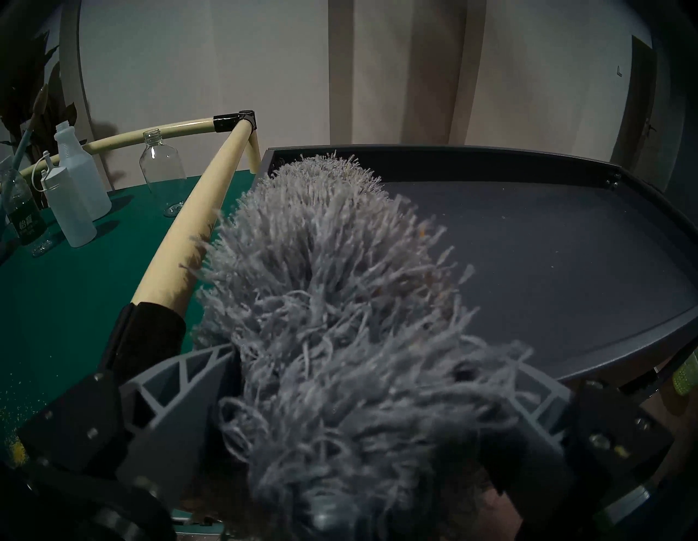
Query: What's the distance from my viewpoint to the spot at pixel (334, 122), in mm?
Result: roughly 1450 mm
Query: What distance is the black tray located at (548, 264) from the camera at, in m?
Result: roughly 0.269 m
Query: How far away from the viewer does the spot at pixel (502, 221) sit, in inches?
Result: roughly 12.9 in
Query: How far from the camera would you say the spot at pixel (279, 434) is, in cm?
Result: roughly 6.3 cm
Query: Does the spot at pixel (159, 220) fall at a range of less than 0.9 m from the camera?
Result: yes
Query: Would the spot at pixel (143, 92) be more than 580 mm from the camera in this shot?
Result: yes
